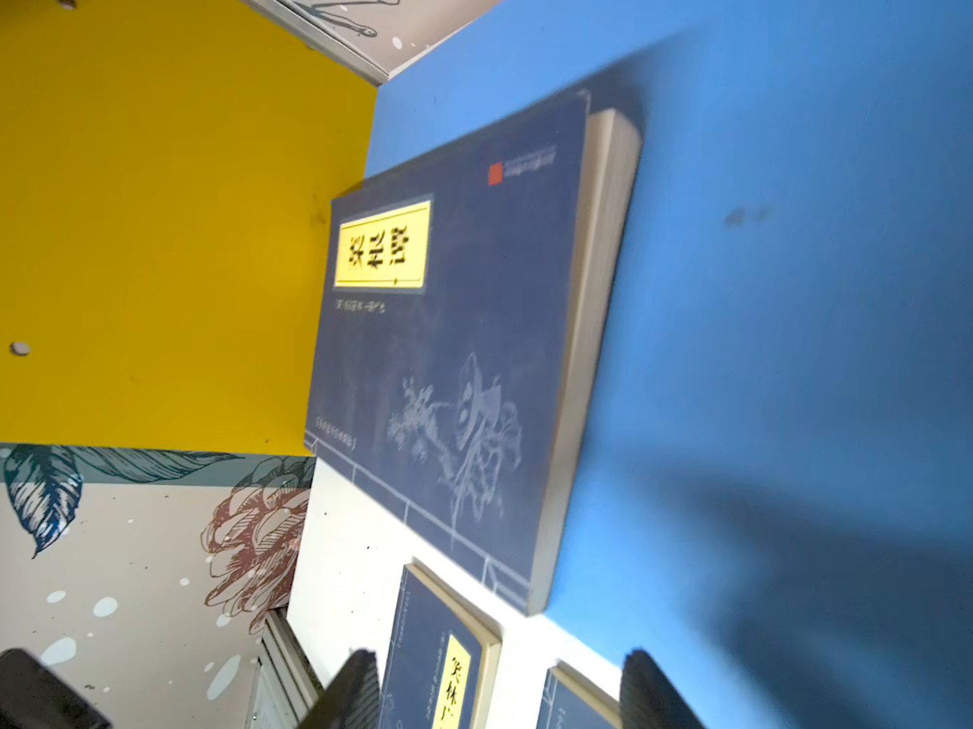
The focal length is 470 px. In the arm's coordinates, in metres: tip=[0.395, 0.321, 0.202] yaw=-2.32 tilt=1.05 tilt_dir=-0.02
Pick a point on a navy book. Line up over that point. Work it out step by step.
Navy book: pixel (471, 263)
Spot straight below the gripper: (615, 639)
Gap right in the image: about -0.036 m
Gap up in the image: about 0.109 m
Image right, in the arm's axes = (cos(yaw), sin(yaw)) = (cos(-2.32), sin(-2.32)) = (-0.681, -0.732)
Image up, in the arm's axes = (-sin(yaw), cos(yaw)) = (0.732, -0.681)
Move = gap right * image right + gap up * image up = -0.036 * (-0.681, -0.732) + 0.109 * (0.732, -0.681) = (0.104, -0.048) m
Goal = tip + move = (0.395, 0.321) + (0.104, -0.048) = (0.499, 0.273) m
Distance to move = sqrt(0.104^2 + (-0.048)^2) = 0.115 m
Lined up already (within 0.02 m)? 0.115 >= 0.02, so no
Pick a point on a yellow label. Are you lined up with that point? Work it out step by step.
Yellow label: pixel (379, 243)
Spot straight below the gripper: (615, 639)
Gap right in the image: about -0.098 m
Gap up in the image: about 0.144 m
Image right, in the arm's axes = (cos(yaw), sin(yaw)) = (cos(-2.32), sin(-2.32)) = (-0.681, -0.732)
Image up, in the arm's axes = (-sin(yaw), cos(yaw)) = (0.732, -0.681)
Move = gap right * image right + gap up * image up = -0.098 * (-0.681, -0.732) + 0.144 * (0.732, -0.681) = (0.172, -0.026) m
Goal = tip + move = (0.395, 0.321) + (0.172, -0.026) = (0.567, 0.295) m
Distance to move = sqrt(0.172^2 + (-0.026)^2) = 0.174 m
Lined up (within 0.02 m)? 0.174 >= 0.02, so no
